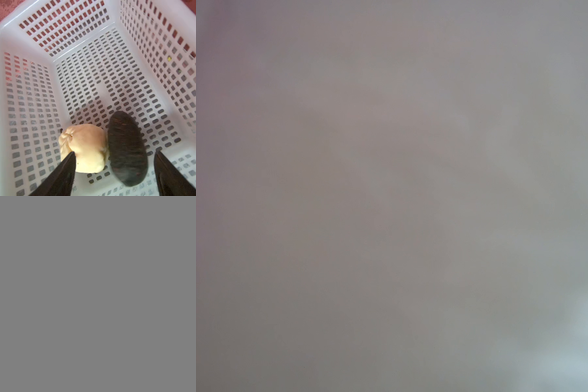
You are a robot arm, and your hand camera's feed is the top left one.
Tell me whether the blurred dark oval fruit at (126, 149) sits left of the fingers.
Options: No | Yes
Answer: No
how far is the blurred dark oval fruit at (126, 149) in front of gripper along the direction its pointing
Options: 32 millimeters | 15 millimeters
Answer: 32 millimeters
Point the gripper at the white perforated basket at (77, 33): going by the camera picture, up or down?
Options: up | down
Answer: up
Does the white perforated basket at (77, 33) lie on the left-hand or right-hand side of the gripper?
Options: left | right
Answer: left
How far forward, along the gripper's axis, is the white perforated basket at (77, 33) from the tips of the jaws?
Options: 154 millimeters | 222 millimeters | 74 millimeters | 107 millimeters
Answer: 222 millimeters
